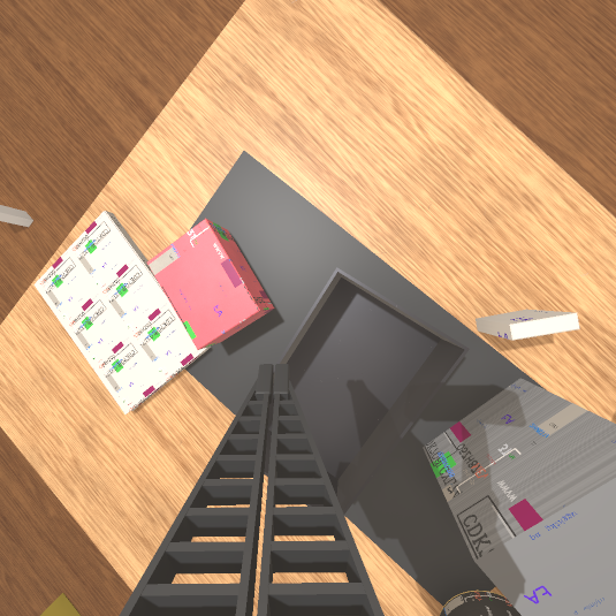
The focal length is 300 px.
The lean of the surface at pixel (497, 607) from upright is 0°.
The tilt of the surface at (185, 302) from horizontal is 0°.
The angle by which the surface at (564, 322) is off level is 1°.
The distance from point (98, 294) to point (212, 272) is 15.9 centimeters.
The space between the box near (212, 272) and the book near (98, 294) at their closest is 1.2 centimeters.
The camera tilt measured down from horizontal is 81°.
